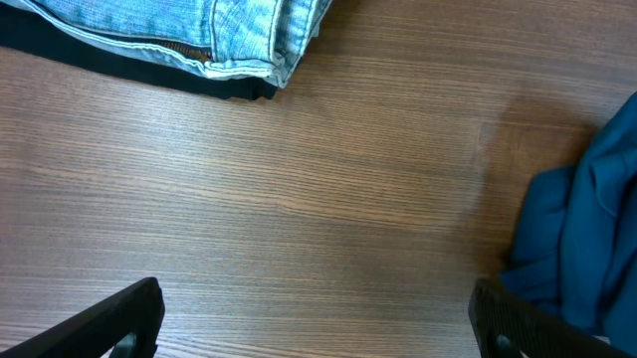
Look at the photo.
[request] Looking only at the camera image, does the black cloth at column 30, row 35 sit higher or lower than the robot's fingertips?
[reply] higher
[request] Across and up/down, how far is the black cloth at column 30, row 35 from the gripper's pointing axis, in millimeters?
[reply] left: 212 and up: 64
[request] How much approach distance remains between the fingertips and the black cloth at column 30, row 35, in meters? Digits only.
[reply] 0.188
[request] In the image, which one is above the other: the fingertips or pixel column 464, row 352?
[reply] the fingertips
